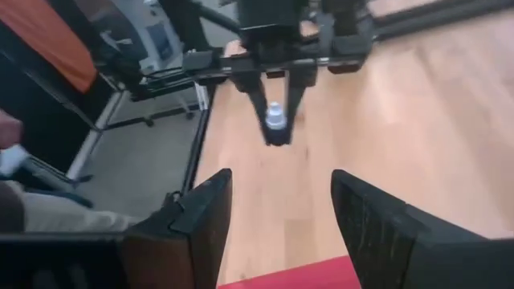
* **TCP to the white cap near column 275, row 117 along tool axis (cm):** 14.8
